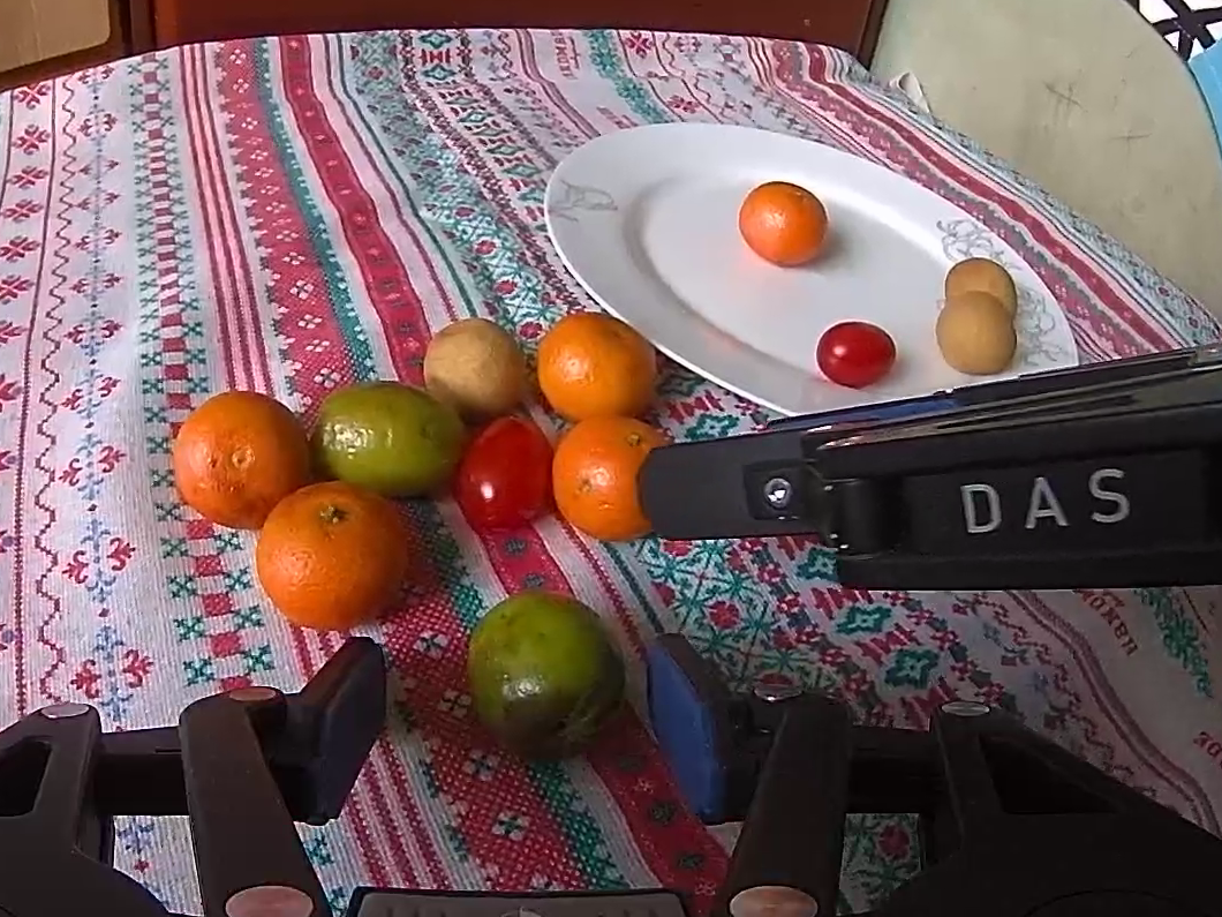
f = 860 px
1. The green fruit at column 544, row 670: how wide? Round it.
approximately 3 centimetres
2. What is the distance between the camera and the green fruit at column 544, row 670? Round it.
approximately 15 centimetres
